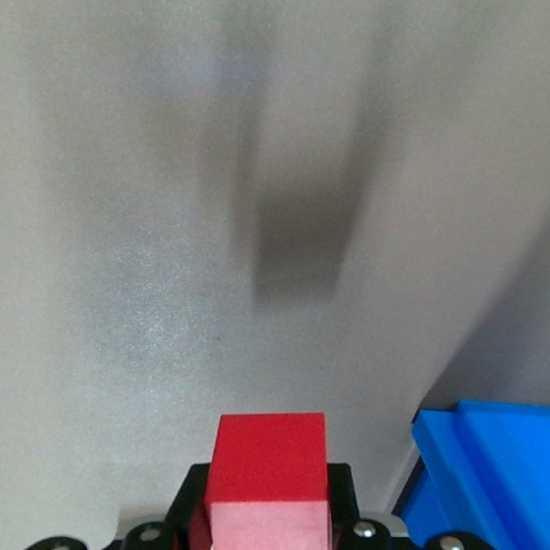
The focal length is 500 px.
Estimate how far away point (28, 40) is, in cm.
15.5
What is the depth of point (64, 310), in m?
0.207
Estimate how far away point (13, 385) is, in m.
0.224
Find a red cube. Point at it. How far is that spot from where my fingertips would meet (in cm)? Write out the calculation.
Where the fingertips would meet: pixel (269, 489), depth ≈ 16.4 cm
Red cube: pixel (266, 493), depth ≈ 13.9 cm
Forward = object depth - fingertip depth = 13.9 - 16.4 = -2.5 cm
Right of the fingertips ≈ 0.1 cm
Down from the fingertips ≈ -0.8 cm
Straight-line distance = √(forward² + right² + down²) = √((-2.5)² + 0.1² + (-0.8)²) = 2.6 cm
